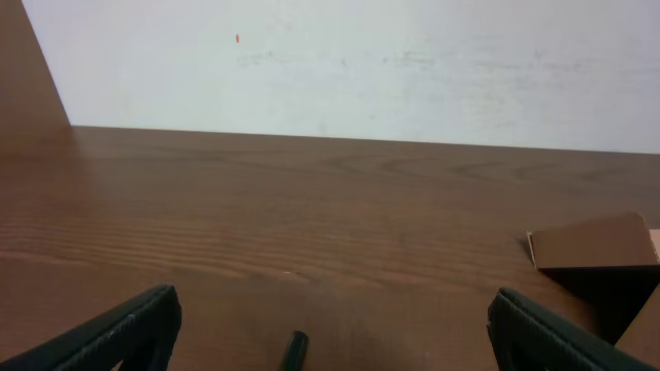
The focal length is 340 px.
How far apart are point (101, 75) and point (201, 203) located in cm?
35.0

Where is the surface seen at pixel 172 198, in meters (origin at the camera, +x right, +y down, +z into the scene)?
(-0.211, 0.016, 0.437)

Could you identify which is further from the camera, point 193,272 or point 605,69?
point 605,69

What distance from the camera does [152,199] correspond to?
0.44 meters

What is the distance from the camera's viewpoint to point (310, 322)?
0.28 m

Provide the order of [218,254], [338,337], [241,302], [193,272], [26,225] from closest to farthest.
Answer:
[338,337], [241,302], [193,272], [218,254], [26,225]

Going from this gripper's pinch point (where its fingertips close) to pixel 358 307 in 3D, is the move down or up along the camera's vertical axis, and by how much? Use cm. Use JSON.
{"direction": "down", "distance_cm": 7.5}

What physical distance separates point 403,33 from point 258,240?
14.55 inches

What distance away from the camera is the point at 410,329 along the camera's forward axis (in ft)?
0.92

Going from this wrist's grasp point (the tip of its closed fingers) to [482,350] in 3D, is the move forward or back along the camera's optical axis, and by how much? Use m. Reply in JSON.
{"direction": "forward", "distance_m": 0.171}

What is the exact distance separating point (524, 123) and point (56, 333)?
0.66m

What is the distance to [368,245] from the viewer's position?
14.57 inches

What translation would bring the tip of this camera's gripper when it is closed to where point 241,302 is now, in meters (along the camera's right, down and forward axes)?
(-0.081, 0.071, 0.205)

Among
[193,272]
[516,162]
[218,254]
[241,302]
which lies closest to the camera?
[241,302]

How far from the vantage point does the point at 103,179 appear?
47.4 cm

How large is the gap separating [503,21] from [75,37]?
0.68 meters

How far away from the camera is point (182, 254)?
0.35 m

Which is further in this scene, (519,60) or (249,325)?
(519,60)

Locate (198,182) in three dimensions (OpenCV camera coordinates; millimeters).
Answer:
(-191, -5, 472)

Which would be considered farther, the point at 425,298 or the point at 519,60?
the point at 519,60

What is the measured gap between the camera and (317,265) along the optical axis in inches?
13.45

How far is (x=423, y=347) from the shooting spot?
0.27 meters

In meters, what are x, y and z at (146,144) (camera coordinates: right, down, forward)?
(-0.323, -0.072, 0.577)

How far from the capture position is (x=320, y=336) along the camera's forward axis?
0.27 meters

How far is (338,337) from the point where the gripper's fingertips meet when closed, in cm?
20.0

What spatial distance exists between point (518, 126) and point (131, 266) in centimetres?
59.3

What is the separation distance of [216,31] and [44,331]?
0.44 meters
